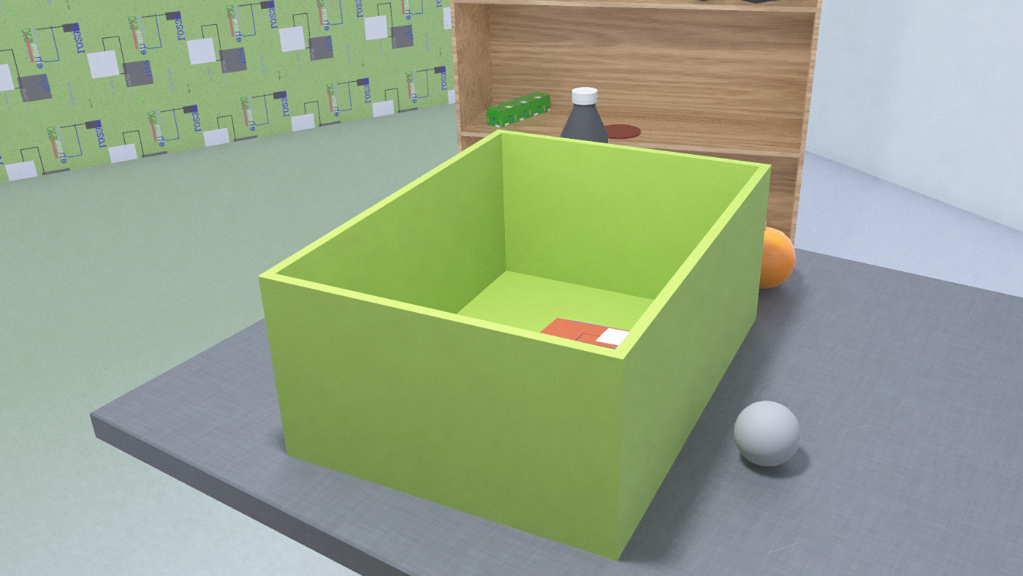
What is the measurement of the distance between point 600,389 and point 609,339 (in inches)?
8.45

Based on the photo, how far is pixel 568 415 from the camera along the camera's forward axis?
0.657m

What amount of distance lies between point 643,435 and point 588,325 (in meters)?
0.198

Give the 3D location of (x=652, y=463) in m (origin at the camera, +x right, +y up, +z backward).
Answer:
(0.108, -0.134, -0.734)

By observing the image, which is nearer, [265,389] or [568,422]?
[568,422]

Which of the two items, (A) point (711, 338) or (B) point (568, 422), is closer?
(B) point (568, 422)

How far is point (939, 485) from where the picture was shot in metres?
0.759

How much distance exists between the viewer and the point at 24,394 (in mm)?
2478

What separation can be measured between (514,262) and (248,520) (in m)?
1.181

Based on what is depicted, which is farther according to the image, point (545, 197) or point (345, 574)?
point (345, 574)

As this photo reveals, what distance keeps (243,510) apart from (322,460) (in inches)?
2.96

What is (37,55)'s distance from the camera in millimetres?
3807

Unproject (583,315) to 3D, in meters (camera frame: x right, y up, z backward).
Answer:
(0.076, -0.029, -1.019)

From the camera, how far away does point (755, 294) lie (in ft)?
3.231

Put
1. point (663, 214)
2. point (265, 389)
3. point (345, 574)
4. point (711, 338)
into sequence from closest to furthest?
point (711, 338) < point (265, 389) < point (663, 214) < point (345, 574)

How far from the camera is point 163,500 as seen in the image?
2081 mm

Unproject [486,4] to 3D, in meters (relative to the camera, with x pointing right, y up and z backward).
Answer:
(-0.063, 0.702, -2.380)

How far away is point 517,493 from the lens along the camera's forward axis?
711 millimetres

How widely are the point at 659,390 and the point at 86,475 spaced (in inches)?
72.37

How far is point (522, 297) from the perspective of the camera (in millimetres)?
1059

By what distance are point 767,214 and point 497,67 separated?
78.5cm

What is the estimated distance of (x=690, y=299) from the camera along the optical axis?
744 mm

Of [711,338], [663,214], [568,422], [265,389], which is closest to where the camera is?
[568,422]
